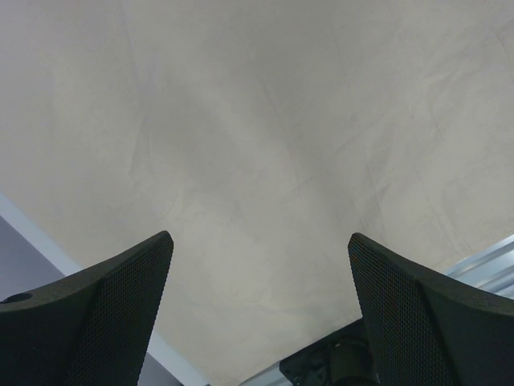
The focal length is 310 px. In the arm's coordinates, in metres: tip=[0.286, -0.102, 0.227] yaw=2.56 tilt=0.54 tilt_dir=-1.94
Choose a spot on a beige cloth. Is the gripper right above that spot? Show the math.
Beige cloth: at (263, 130)
Where the gripper would land: (285, 150)
Gap right in the picture ~ -0.025 m
Gap up in the picture ~ 0.022 m
Picture right, in the arm's axes = (cos(yaw), sin(yaw)) = (cos(2.56), sin(2.56)) = (-0.836, 0.549)
Picture up, in the arm's axes = (-sin(yaw), cos(yaw)) = (-0.549, -0.836)
Move = gap right * picture right + gap up * picture up = -0.025 * (-0.836, 0.549) + 0.022 * (-0.549, -0.836) = (0.009, -0.032) m
Goal = tip + move = (0.286, -0.102) + (0.009, -0.032) = (0.295, -0.134) m
Distance to move = sqrt(0.009**2 + (-0.032)**2) = 0.033 m
Lined up (within 0.02 m)? 0.033 >= 0.02, so no
